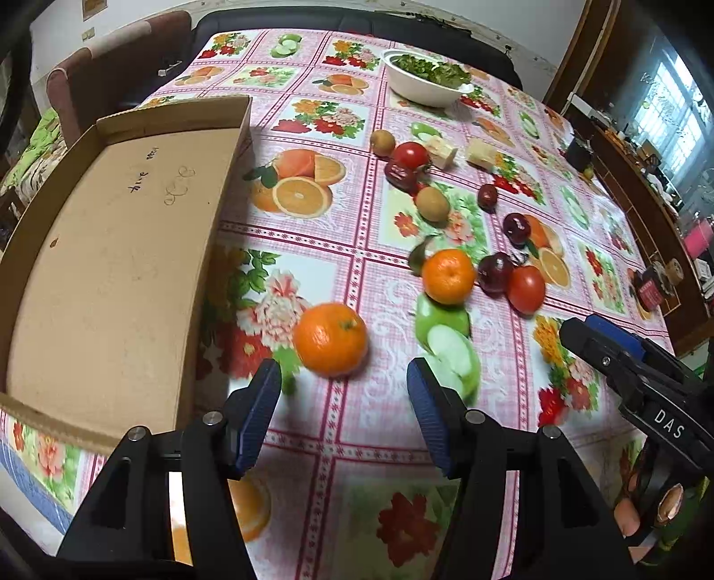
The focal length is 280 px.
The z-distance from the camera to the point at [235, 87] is 284 millimetres.
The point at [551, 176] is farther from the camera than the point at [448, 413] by 223 millimetres.
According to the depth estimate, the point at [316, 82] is 312 millimetres from the camera.
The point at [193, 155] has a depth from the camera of 201 millimetres.
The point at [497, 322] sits 169 millimetres from the camera.
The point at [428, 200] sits 192 millimetres from the camera.
